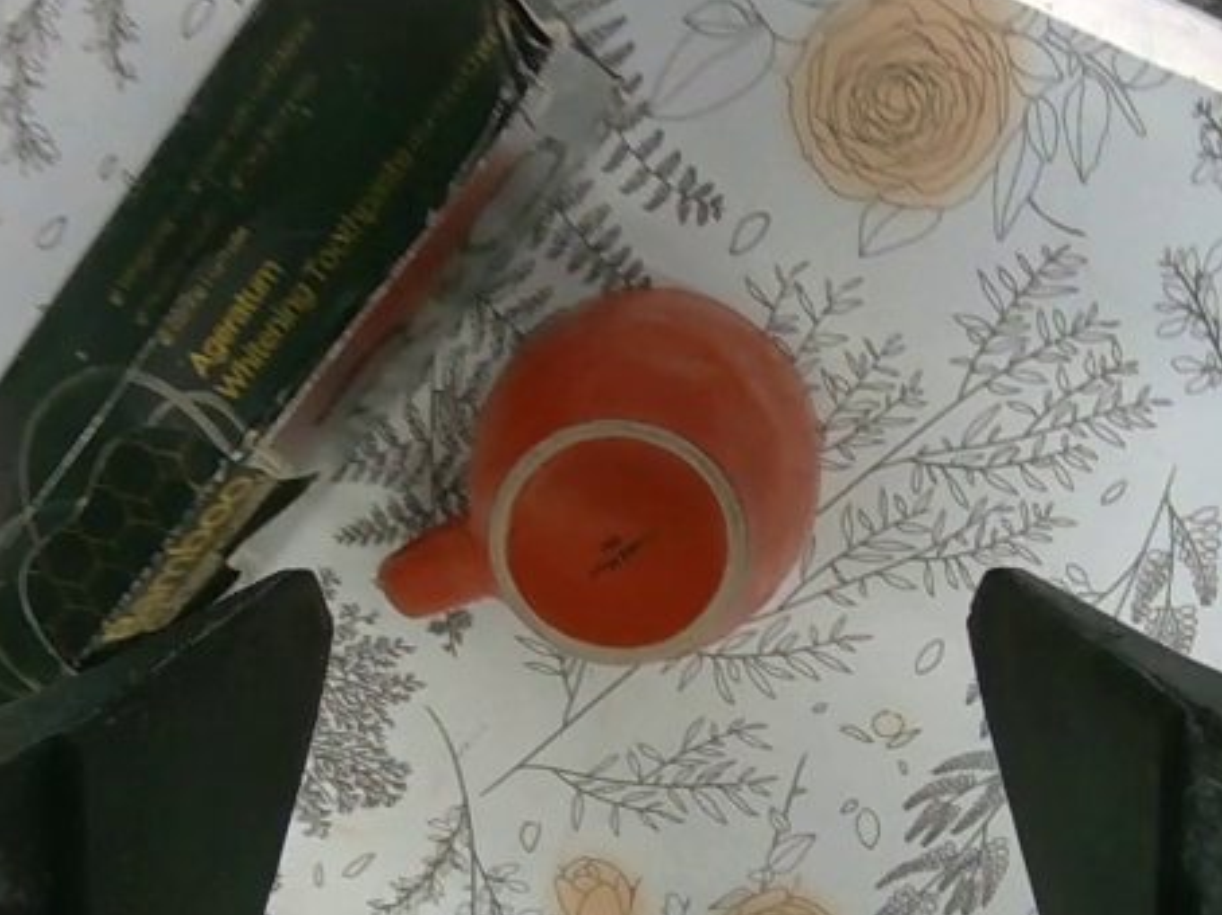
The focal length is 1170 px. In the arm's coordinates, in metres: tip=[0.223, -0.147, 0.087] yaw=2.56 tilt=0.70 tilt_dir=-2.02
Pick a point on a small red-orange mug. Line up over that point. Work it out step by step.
Small red-orange mug: pixel (631, 534)
Spot straight below the gripper: (668, 548)
Offset right in the image: about -0.005 m
Offset up in the image: about 0.002 m
Image right, in the arm's axes = (cos(yaw), sin(yaw)) = (cos(2.56), sin(2.56)) = (-0.836, 0.549)
Image up, in the arm's axes = (-sin(yaw), cos(yaw)) = (-0.549, -0.836)
Move = offset right * image right + offset up * image up = -0.005 * (-0.836, 0.549) + 0.002 * (-0.549, -0.836) = (0.003, -0.004) m
New position = tip + move = (0.223, -0.147) + (0.003, -0.004) = (0.226, -0.151) m
Length of the move = sqrt(0.003^2 + (-0.004)^2) = 0.005 m
Lined up to begin with (within 0.02 m)? 0.005 < 0.02, so yes
